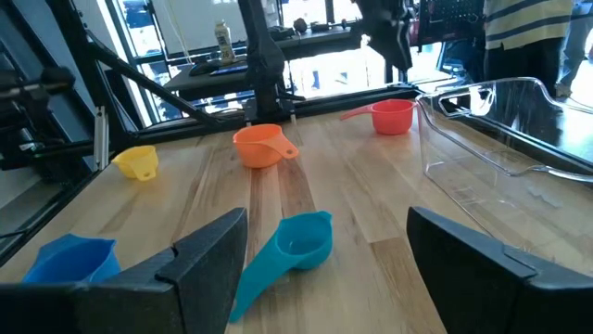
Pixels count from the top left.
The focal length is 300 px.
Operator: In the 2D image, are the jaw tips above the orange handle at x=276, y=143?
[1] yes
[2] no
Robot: 2
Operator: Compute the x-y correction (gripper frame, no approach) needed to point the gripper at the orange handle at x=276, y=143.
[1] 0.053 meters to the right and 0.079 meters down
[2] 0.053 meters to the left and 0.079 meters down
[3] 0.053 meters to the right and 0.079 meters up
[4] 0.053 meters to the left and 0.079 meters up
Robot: 2
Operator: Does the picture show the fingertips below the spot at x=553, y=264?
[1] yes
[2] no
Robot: 2
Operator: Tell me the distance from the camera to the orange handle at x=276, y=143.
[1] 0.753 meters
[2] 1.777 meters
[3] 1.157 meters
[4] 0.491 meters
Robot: 4
